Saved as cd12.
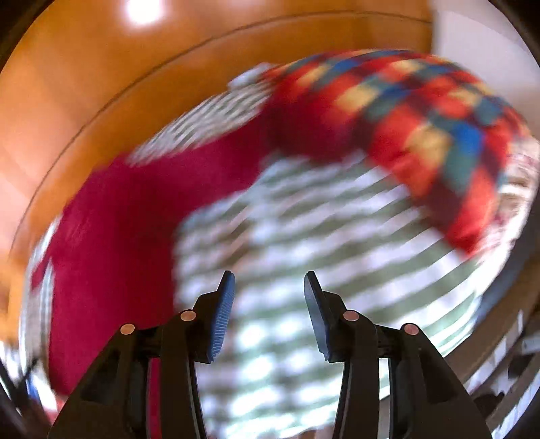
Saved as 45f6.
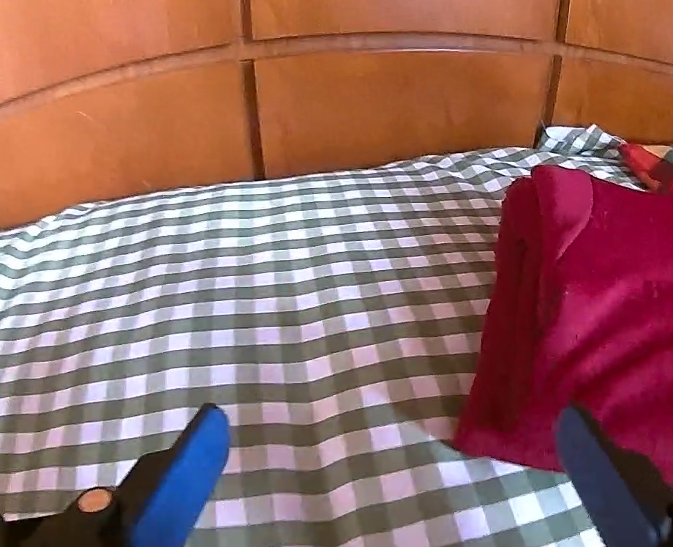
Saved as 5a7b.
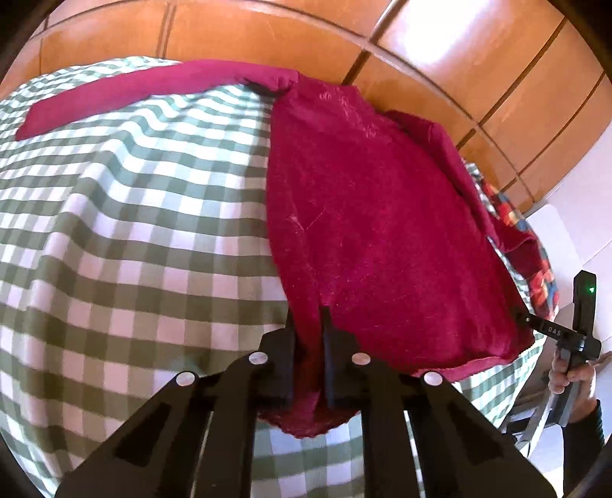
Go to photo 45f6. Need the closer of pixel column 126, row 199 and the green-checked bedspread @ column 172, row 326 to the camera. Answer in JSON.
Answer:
{"result": "green-checked bedspread @ column 172, row 326"}
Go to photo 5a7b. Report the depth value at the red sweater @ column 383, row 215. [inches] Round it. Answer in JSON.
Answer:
{"result_in": 8}
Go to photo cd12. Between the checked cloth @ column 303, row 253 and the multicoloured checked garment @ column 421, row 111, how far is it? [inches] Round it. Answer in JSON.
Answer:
{"result_in": 7}
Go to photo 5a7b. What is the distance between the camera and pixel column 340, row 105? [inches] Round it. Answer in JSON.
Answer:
{"result_in": 12}
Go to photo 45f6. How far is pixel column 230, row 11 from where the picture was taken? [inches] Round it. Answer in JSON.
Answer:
{"result_in": 16}
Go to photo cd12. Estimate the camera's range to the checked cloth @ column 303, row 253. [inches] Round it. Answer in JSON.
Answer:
{"result_in": 7}
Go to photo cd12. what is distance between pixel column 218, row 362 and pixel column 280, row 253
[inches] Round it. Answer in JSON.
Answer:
{"result_in": 4}
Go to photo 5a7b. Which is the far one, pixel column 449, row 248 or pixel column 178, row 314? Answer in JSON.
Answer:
{"result": "pixel column 449, row 248"}
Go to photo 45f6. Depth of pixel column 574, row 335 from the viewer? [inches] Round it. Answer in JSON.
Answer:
{"result_in": 7}
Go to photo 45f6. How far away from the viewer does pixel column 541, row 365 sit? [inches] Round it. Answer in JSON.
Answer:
{"result_in": 7}
